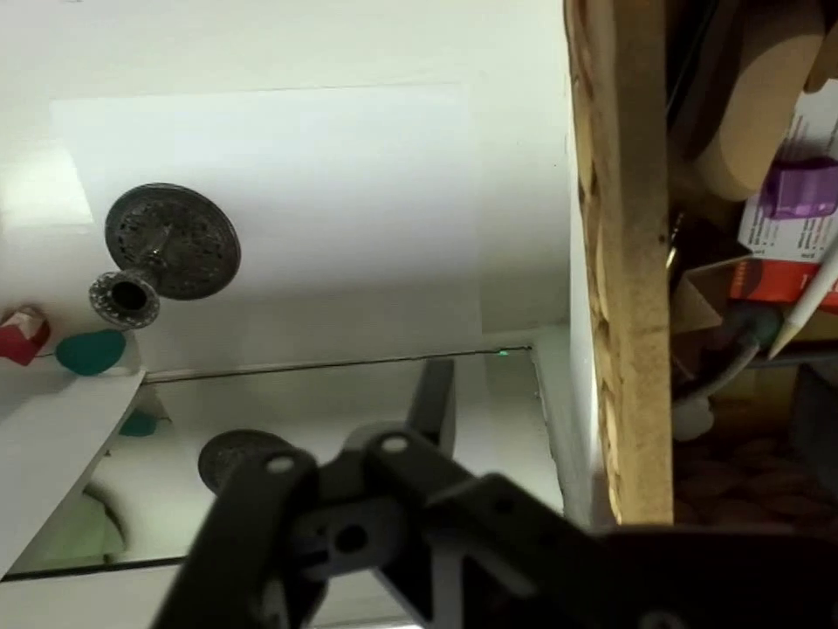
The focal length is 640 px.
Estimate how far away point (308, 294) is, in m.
0.51
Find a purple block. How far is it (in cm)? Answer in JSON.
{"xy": [800, 195], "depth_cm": 23.2}
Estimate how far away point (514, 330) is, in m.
0.55
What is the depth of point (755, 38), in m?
0.20
